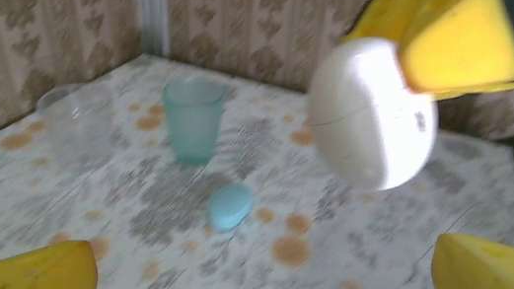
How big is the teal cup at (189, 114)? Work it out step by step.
Real size ~ 11.4 cm
Endpoints: (181, 161), (197, 77)
Size in the image = sqrt((197 - 181)**2 + (161 - 77)**2) = 86 px
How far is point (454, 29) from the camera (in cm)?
11.8
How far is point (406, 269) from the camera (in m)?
0.39
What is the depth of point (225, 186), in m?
0.45
